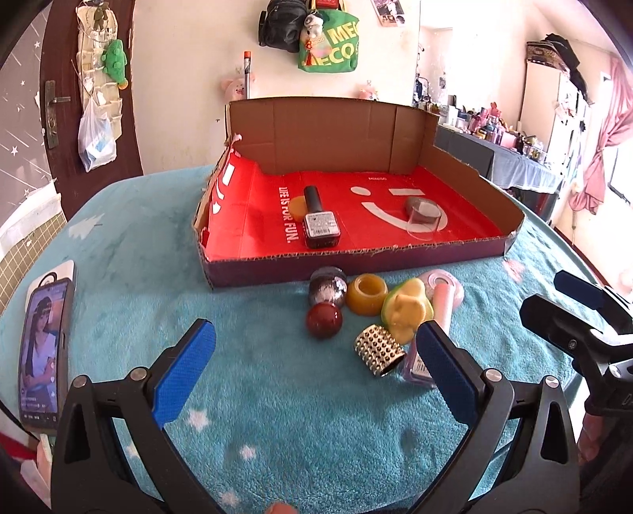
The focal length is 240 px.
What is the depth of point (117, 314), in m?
0.16
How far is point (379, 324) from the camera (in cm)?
18.2
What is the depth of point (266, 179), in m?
0.38
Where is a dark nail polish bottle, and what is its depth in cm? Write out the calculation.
Pixel: (321, 231)
Edges: (303, 219), (333, 213)
Size in pixels = √((333 - 303)² + (219 - 213)²) = 31 px
Physical size ≈ 3.1 cm
Depth = focal length · physical size / size in pixels = 240 · 3.1 / 31 = 24.0 cm
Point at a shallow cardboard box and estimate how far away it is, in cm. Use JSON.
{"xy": [291, 134], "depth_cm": 36.4}
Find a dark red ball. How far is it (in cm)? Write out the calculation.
Pixel: (324, 320)
Edges: (311, 333), (337, 307)
Size in pixels = √((337 - 311)² + (333 - 307)²) = 37 px
Physical size ≈ 2.6 cm
Depth = focal length · physical size / size in pixels = 240 · 2.6 / 37 = 16.9 cm
